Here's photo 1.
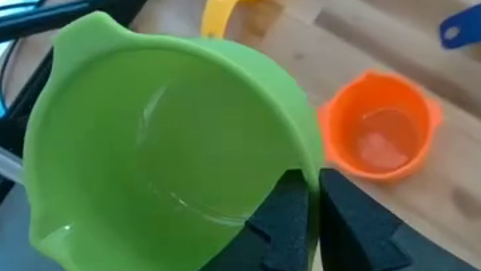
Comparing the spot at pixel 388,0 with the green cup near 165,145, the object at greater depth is the spot at pixel 388,0.
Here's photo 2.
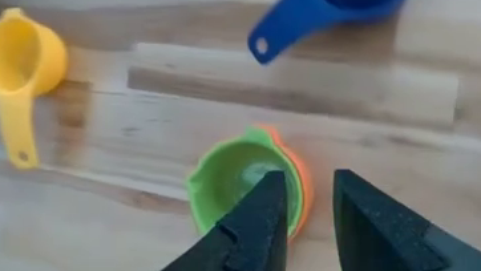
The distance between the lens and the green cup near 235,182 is 13.3 inches.
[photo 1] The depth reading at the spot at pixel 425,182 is 14.2 inches.
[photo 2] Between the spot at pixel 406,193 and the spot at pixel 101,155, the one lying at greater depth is the spot at pixel 101,155.
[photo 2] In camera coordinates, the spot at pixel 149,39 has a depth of 15.7 inches.
